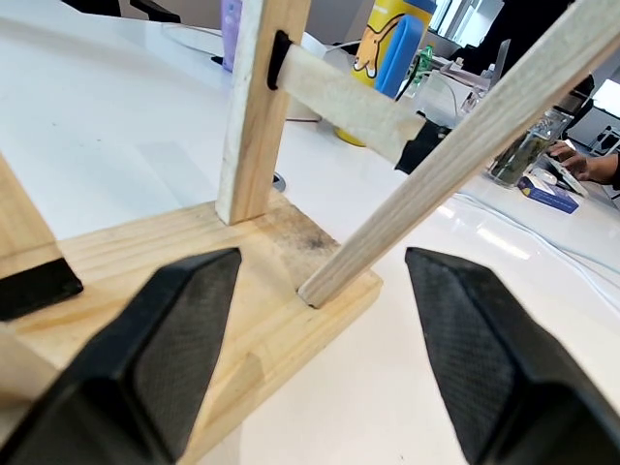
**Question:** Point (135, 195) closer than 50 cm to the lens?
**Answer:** yes

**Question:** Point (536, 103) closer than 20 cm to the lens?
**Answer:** yes

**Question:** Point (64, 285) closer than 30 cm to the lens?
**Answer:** yes

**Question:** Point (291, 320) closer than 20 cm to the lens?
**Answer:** yes

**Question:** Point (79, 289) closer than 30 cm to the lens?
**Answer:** yes

